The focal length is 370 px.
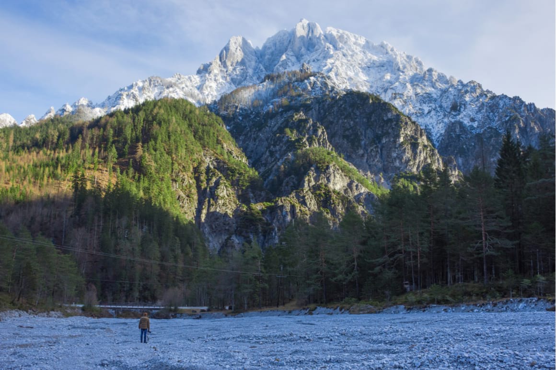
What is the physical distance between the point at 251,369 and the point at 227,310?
226ft

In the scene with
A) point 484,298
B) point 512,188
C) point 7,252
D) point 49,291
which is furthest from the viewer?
point 49,291

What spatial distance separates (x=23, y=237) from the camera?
257ft

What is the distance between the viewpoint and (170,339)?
28938mm

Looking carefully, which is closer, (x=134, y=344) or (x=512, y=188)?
(x=134, y=344)

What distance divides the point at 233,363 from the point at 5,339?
21.9m

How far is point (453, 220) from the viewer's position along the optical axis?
47.5 m

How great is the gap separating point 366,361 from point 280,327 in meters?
20.5

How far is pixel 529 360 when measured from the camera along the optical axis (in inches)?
465

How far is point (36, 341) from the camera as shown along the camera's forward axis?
27.6 metres

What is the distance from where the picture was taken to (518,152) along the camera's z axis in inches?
2493

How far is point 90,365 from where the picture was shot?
1759 cm

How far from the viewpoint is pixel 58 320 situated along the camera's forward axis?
50.1 m

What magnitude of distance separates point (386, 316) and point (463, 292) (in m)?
9.79

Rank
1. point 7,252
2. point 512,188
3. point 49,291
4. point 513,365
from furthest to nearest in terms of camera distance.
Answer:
point 49,291 > point 7,252 > point 512,188 > point 513,365

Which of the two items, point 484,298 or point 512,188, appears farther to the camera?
point 512,188

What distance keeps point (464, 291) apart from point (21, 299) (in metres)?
68.1

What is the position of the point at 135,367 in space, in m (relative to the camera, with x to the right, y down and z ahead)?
(-6.36, 8.14, 16.66)

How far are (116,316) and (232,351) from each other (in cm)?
6635

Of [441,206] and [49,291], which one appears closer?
[441,206]

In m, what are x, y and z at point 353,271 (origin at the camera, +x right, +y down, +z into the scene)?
(11.97, 13.68, 59.25)

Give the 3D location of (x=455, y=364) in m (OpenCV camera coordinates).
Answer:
(5.97, 6.06, 12.60)

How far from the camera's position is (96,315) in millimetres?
70125
